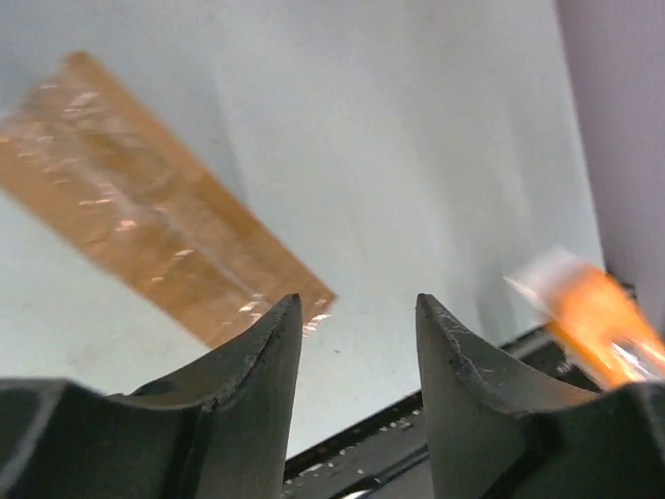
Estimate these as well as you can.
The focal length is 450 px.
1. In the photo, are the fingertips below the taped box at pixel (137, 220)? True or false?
true
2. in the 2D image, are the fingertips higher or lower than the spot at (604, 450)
higher
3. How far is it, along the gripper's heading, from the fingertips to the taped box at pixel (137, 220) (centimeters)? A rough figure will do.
approximately 8 centimetres
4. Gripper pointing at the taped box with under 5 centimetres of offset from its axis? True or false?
false
